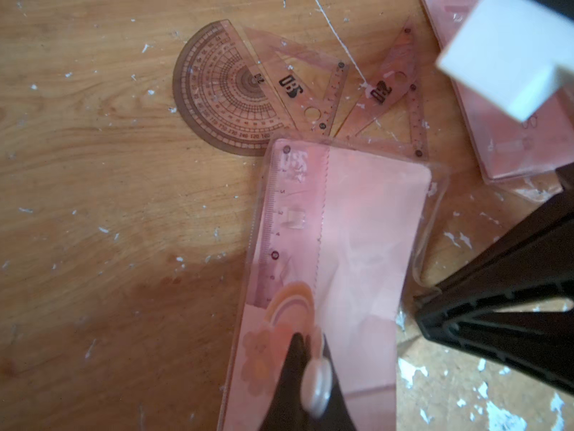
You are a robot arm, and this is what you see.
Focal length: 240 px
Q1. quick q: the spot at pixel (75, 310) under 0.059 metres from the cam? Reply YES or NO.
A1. NO

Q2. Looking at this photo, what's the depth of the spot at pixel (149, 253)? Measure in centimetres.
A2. 13.3

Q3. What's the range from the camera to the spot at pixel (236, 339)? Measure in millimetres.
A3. 125

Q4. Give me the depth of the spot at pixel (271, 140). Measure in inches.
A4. 5.9

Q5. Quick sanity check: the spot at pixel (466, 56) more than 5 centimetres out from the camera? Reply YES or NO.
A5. YES

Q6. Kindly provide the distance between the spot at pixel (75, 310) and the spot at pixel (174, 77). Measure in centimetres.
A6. 13.1

